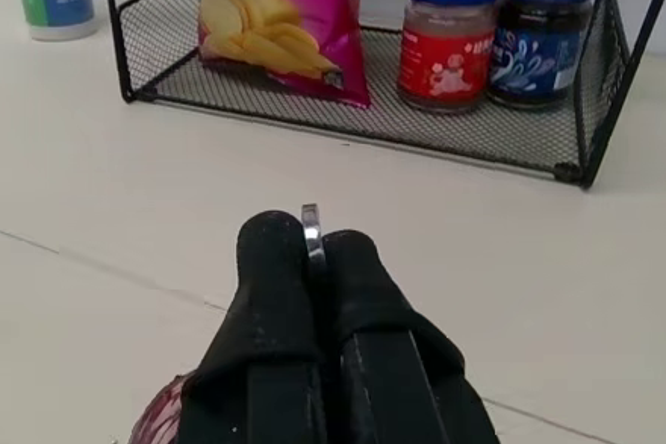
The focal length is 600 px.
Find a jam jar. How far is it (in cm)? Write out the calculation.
Pixel: (453, 0)
Endpoints: (402, 33), (493, 41)
Span in pixels = √((493 − 402)² + (41 − 33)²) = 91 px
Actual span ≈ 5.5 cm
Distance from the camera = focal length × actual span / span in pixels = 600 × 5.5 / 91 = 36.3 cm
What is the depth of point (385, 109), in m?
0.398
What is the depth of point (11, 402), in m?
0.218
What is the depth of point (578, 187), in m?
0.325
